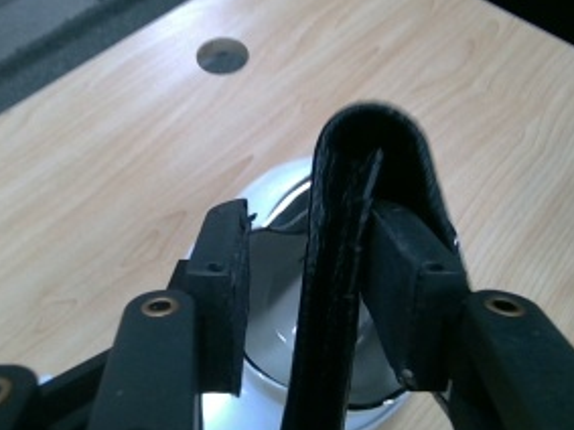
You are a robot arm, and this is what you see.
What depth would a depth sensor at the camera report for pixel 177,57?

About 405 millimeters

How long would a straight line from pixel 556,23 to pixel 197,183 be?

About 1132 millimeters

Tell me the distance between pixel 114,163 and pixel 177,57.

About 126 millimeters

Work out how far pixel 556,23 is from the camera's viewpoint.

About 1094 millimeters

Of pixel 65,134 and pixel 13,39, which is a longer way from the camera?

Pixel 13,39

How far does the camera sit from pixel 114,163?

About 348 millimeters

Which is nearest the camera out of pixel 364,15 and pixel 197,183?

Pixel 197,183

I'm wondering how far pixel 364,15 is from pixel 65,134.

About 308 millimeters

